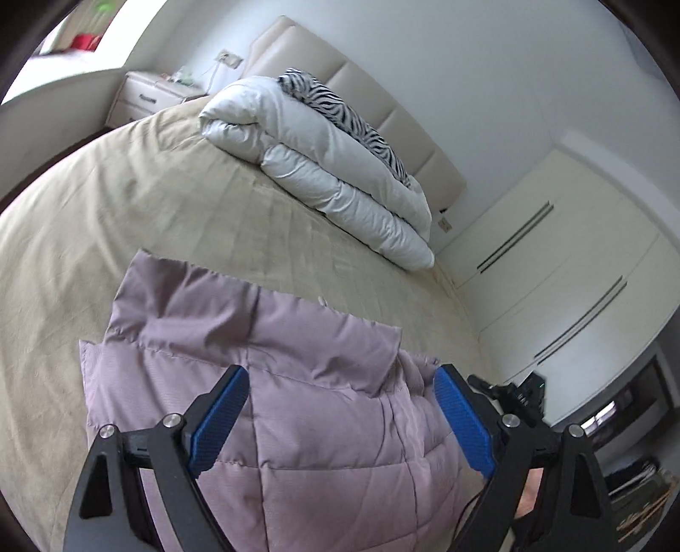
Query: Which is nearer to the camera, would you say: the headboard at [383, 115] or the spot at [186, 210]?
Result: spot at [186, 210]
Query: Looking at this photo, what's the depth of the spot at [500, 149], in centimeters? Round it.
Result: 158
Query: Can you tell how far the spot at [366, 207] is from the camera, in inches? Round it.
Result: 31
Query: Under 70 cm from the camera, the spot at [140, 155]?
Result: yes
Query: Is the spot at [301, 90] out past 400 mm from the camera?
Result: yes
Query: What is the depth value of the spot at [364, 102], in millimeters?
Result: 1228
